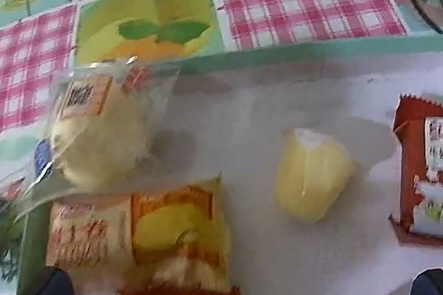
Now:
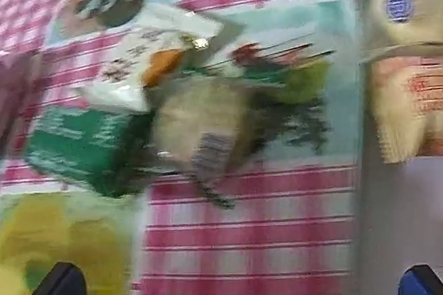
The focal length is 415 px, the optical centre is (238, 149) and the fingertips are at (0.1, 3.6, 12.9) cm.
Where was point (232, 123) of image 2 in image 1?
out of view
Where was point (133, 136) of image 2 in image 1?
out of view
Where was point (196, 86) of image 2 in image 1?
out of view
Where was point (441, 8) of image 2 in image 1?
[81, 155]
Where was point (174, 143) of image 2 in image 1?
out of view
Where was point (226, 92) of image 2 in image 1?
out of view
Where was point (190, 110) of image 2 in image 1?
out of view
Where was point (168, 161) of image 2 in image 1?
out of view
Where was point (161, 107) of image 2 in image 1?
out of view
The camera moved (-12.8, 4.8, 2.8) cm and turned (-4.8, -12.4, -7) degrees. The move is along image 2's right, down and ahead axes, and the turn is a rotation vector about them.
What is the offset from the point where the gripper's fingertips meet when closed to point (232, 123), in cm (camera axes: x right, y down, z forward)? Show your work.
Match in image 1: out of view, so can't triangulate
Depth by eye: about 20.8 cm
Right of the camera = (x - centre x) * depth / focal length = (232 - 238) * 20.8 / 415 = -0.3 cm
Down from the camera = (y - centre y) * depth / focal length = (123 - 149) * 20.8 / 415 = -1.3 cm
From the fingertips = (right, down, depth) - fingertips = (-0.3, -1.3, 20.8) - (0.1, 3.6, 12.9) = (-0.4, -4.9, 7.9) cm
Between the fingers? no
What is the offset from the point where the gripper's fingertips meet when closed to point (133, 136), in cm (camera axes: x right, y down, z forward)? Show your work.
Match in image 1: out of view, so can't triangulate
Depth by eye: about 22.5 cm
Right of the camera = (x - centre x) * depth / focal length = (133 - 238) * 22.5 / 415 = -5.7 cm
Down from the camera = (y - centre y) * depth / focal length = (136 - 149) * 22.5 / 415 = -0.7 cm
From the fingertips = (right, down, depth) - fingertips = (-5.7, -0.7, 22.5) - (0.1, 3.6, 12.9) = (-5.8, -4.3, 9.6) cm
Between the fingers? no
